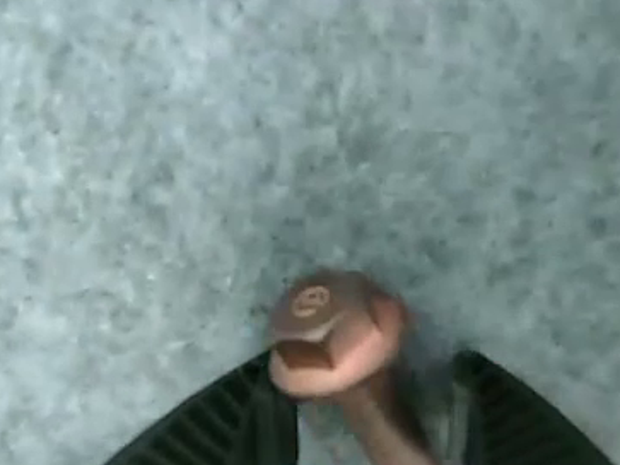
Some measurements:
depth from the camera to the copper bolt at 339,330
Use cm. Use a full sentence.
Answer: The copper bolt at 339,330 appears at a camera distance of 9.9 centimeters.
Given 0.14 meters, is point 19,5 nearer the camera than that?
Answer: yes
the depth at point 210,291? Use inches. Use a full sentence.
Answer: Point 210,291 is at a depth of 4.5 inches.
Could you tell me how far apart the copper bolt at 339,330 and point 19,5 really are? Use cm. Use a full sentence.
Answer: Taking depth into account, the copper bolt at 339,330 and point 19,5 are 5.7 centimeters apart.
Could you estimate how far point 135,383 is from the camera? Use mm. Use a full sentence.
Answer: The distance from the camera to point 135,383 is 121 millimeters.
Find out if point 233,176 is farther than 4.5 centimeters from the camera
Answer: yes
